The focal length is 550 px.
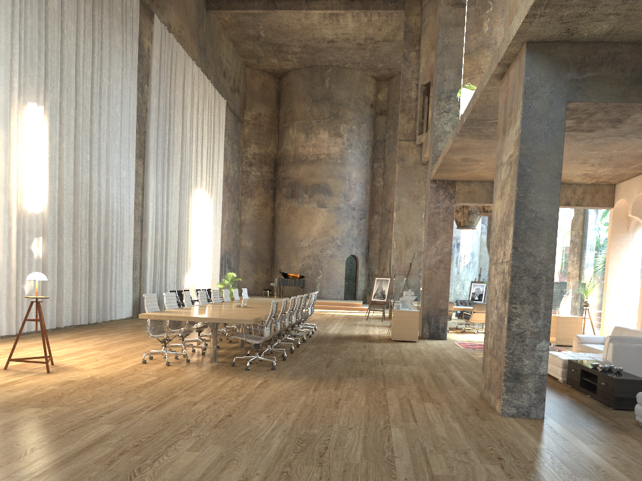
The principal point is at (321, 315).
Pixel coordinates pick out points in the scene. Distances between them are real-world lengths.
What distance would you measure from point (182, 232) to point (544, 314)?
15.1 m

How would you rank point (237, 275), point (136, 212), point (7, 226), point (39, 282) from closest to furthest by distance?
point (7, 226)
point (39, 282)
point (136, 212)
point (237, 275)

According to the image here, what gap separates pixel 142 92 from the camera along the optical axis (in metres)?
15.5

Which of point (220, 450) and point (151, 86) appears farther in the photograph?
point (151, 86)

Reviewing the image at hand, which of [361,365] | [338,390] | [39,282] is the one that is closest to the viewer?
[338,390]

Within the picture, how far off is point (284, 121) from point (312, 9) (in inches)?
307

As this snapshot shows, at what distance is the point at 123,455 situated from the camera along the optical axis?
408 centimetres

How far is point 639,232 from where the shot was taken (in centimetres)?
2722

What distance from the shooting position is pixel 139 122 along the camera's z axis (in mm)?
15436

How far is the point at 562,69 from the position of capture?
556 cm

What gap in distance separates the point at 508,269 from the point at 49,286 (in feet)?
30.4

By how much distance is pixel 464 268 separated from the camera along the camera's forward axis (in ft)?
88.4

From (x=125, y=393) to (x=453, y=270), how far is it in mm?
22452

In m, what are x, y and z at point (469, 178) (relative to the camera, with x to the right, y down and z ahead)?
(3.46, -3.18, 12.81)

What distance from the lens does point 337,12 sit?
2113cm

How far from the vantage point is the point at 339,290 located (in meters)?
27.3

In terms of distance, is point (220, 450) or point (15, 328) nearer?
point (220, 450)

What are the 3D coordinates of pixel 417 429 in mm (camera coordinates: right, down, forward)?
(906, 1071, 5152)

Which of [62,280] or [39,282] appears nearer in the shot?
[39,282]

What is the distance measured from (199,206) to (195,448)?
56.7 ft

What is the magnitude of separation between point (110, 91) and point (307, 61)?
49.1 ft

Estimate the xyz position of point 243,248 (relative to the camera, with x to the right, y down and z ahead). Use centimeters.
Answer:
(-389, -332, 2767)

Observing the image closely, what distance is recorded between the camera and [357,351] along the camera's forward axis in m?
10.6
